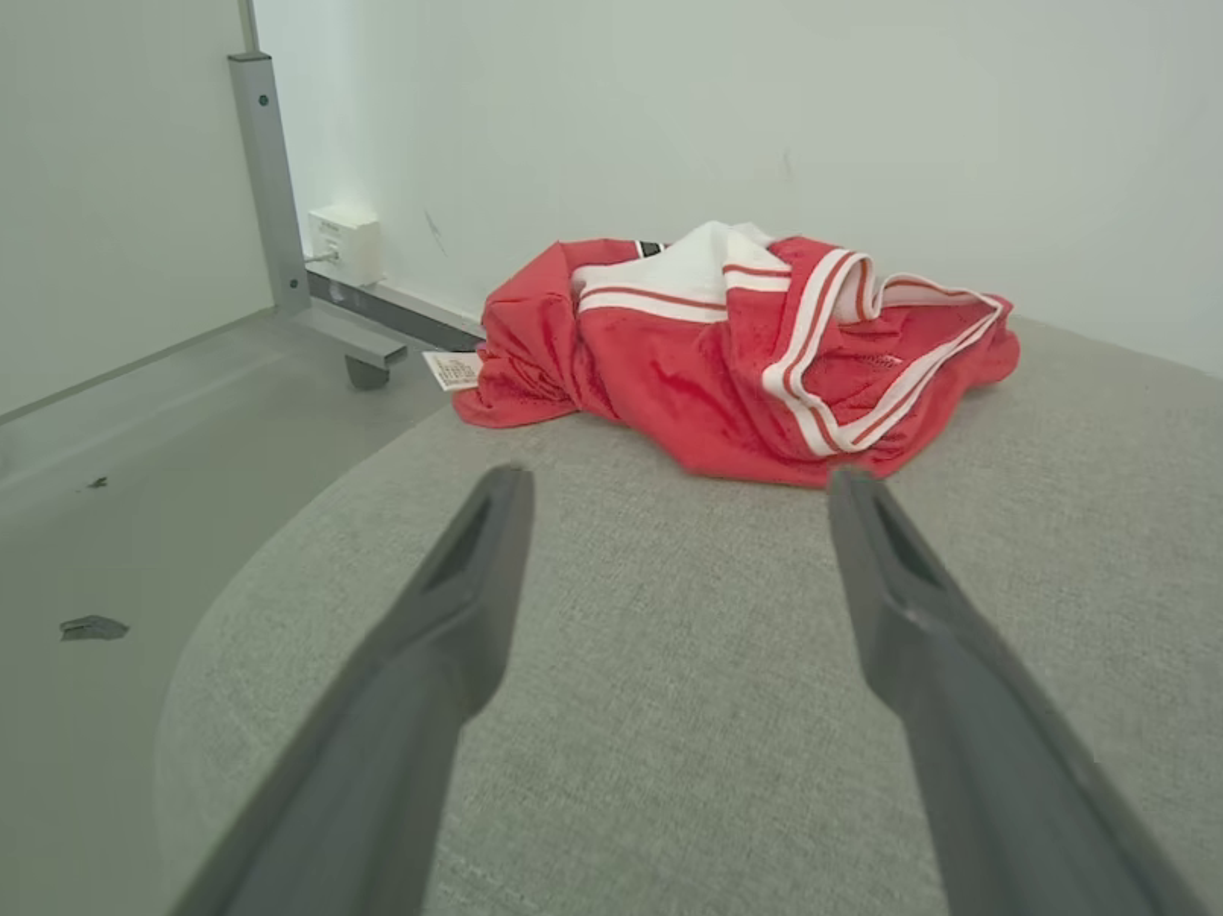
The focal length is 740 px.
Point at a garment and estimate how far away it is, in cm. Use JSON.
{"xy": [749, 344], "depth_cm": 32.4}
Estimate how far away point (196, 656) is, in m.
0.267
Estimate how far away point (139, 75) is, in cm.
70.6
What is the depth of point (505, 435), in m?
0.347
